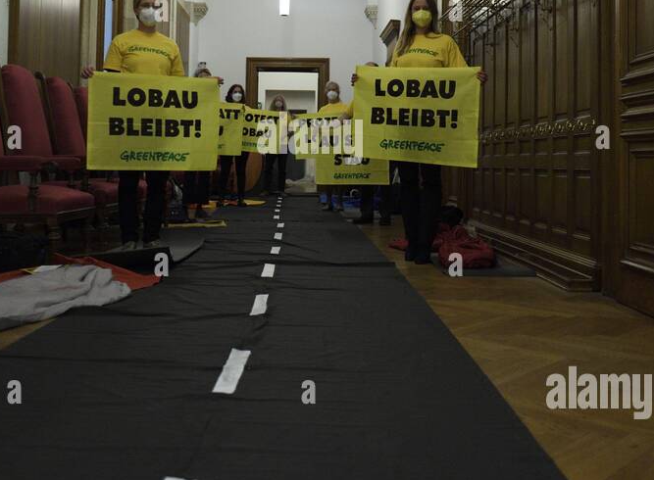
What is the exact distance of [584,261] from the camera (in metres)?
4.07

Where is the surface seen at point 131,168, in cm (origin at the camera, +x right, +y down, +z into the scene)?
(-124, -45, 458)

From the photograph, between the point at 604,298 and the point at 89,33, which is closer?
the point at 604,298

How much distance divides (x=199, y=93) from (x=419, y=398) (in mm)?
3343

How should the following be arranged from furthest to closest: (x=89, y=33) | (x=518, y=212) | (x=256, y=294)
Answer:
(x=89, y=33) → (x=518, y=212) → (x=256, y=294)

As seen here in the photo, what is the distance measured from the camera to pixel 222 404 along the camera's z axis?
6.17 ft

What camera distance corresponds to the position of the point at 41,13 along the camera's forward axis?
21.1 feet

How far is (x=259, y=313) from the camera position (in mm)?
3028

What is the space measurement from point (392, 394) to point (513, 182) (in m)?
3.95

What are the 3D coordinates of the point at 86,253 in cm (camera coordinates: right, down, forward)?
(-156, 8, 473)

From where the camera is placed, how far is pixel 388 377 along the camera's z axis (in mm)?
2181

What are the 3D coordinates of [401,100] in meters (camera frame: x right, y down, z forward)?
(0.48, -0.91, 4.72)

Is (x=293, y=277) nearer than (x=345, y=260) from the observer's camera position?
Yes

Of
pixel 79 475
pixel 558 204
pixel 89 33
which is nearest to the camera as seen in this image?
pixel 79 475

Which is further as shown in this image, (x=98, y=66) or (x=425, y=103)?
(x=98, y=66)

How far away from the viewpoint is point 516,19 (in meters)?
5.60

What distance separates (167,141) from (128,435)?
3252 millimetres

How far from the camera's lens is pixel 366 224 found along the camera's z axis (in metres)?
7.93

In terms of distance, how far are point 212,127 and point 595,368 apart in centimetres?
318

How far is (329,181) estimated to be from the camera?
7.90 m

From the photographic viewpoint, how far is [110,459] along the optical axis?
151cm

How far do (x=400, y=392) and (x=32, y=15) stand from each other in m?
5.55

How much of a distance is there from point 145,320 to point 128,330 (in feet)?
0.54
